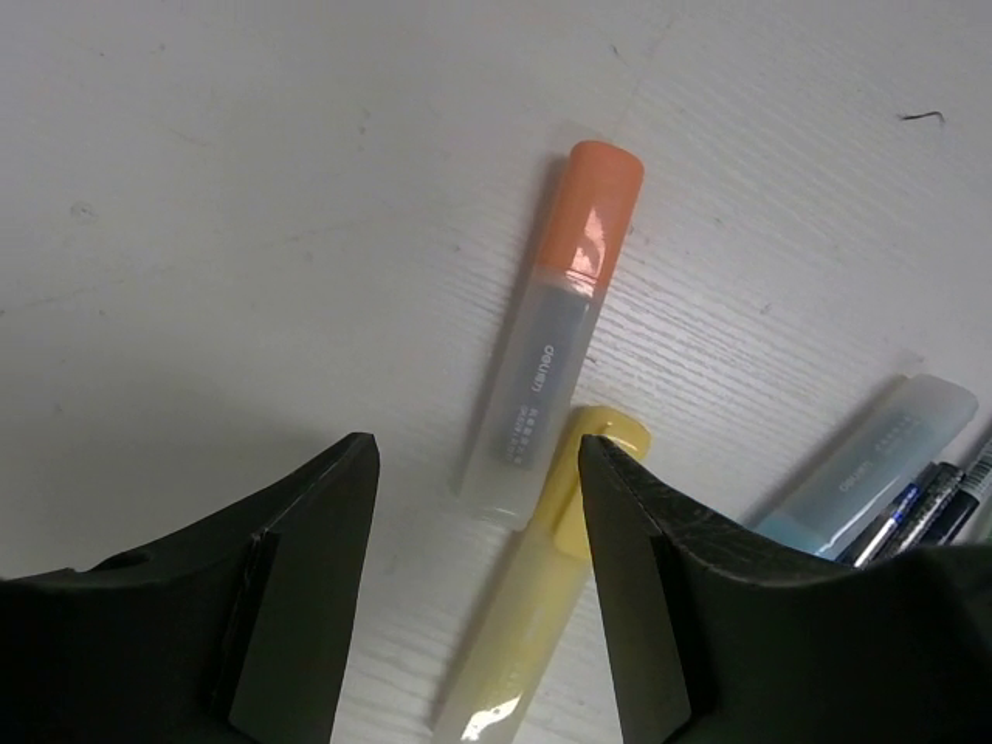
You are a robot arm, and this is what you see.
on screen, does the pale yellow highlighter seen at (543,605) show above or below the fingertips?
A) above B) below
B
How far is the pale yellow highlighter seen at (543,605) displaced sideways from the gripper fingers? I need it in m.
0.019 m right.
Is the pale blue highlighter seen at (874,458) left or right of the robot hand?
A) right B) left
A
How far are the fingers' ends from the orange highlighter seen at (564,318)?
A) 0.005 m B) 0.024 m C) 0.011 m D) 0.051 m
D
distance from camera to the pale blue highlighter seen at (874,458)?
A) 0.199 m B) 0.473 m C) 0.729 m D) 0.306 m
A
